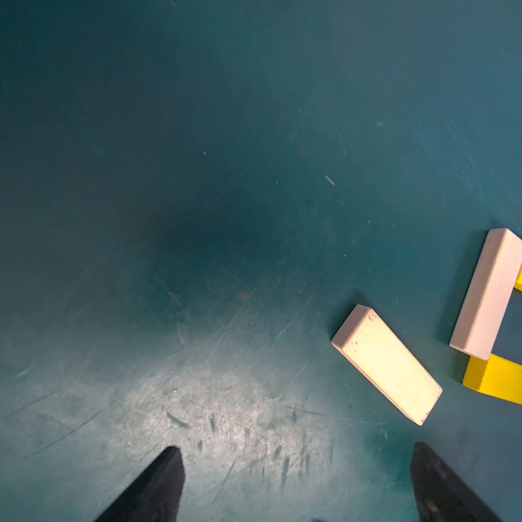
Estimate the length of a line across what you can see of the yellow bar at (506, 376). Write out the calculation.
True size ≈ 2.8 cm
Edge pixels: (499, 398), (511, 362)
Size in the image = √((511 - 499)² + (398 - 362)²) = 38 px
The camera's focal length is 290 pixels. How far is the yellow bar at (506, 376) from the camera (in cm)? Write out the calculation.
Distance from the camera = focal length × true size / size in the image = 290 × 2.8 / 38 = 21.4 cm
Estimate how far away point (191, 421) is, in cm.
14.7
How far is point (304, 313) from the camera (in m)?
0.165
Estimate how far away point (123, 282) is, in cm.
12.8
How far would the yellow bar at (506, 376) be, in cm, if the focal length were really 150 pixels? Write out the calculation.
Distance from the camera = focal length × true size / size in the image = 150 × 2.8 / 38 = 11.1 cm
